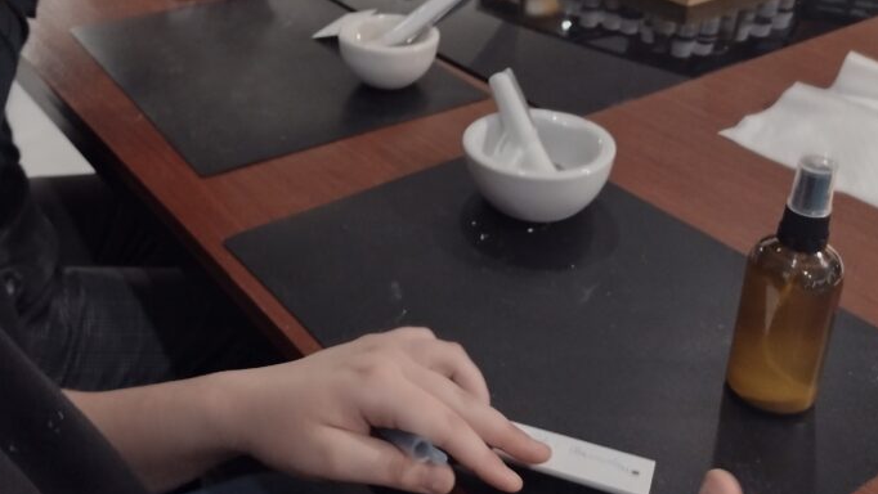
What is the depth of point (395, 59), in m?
0.964
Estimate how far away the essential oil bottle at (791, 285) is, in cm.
56.2
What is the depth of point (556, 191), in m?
0.744
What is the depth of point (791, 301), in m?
0.538
